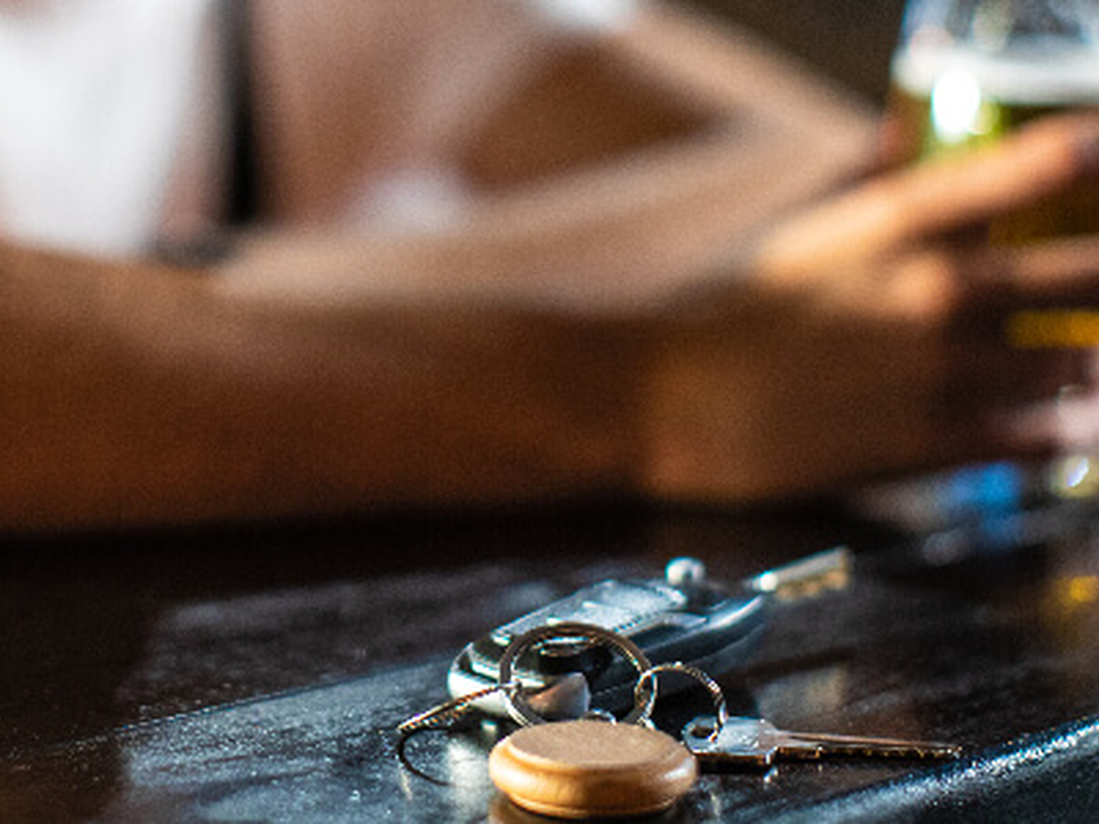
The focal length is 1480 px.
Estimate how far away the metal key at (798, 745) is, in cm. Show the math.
Opposite edges: (681, 733), (960, 752)
True size ≈ 7.6 cm
Size in the image = √((960 − 681)² + (752 − 733)²) = 280 px
Distance from the camera = focal length × true size ÷ size in the image = 1480 × 7.6 ÷ 280 = 40.2 cm
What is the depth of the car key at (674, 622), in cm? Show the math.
Opposite edges: (446, 687), (852, 557)
True size ≈ 12.8 cm
Size in the image = √((852 − 446)² + (687 − 557)²) = 426 px
Distance from the camera = focal length × true size ÷ size in the image = 1480 × 12.8 ÷ 426 = 44.5 cm
